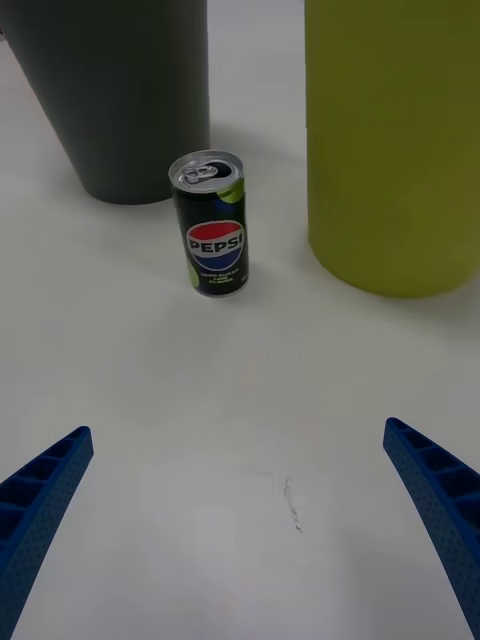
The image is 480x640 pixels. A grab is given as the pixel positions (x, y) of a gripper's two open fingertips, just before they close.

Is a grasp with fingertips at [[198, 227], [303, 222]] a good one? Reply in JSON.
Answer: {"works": false, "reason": "finger_hits_object"}

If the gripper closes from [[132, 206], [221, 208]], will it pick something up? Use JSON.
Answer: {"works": false, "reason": "finger_hits_object"}

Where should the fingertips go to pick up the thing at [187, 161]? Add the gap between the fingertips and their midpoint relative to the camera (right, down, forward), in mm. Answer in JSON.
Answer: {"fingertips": [[159, 210], [259, 202]], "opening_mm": 74, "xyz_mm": [-19, -86, 291]}

